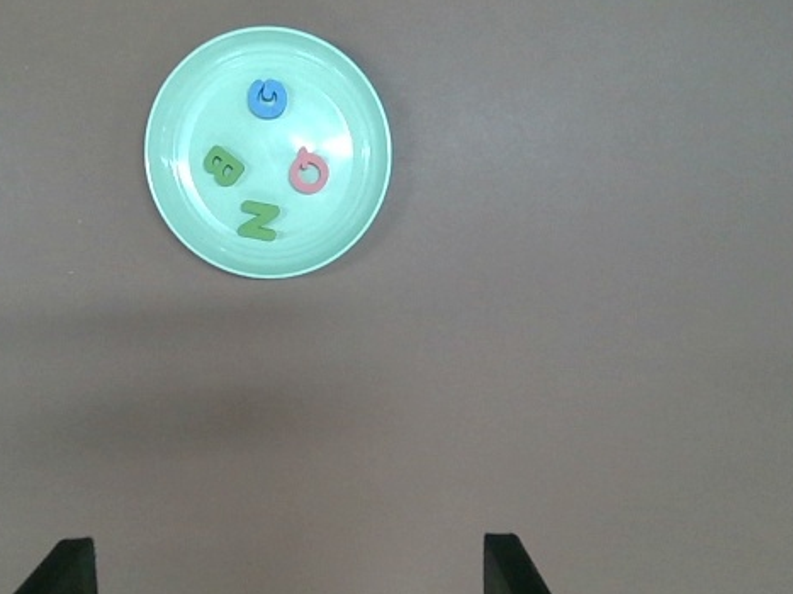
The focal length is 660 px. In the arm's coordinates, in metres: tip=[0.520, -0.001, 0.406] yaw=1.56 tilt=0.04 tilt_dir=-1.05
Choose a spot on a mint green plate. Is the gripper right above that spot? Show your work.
Mint green plate: pixel (258, 216)
Spot straight below the gripper: (334, 312)
Error right in the picture ≈ -0.062 m
Error up in the picture ≈ 0.082 m
Picture right, in the arm's axes = (cos(yaw), sin(yaw)) = (cos(1.56), sin(1.56)) = (0.011, 1.000)
Picture up, in the arm's axes = (-sin(yaw), cos(yaw)) = (-1.000, 0.011)
Move = error right × picture right + error up × picture up = -0.062 × (0.011, 1.000) + 0.082 × (-1.000, 0.011) = (-0.083, -0.061) m
New position = tip + move = (0.520, -0.001) + (-0.083, -0.061) = (0.437, -0.062) m
Distance to move = √((-0.083)² + (-0.061)²) = 0.103 m
Lined up (within 0.02 m)? 0.103 ≥ 0.02, so no
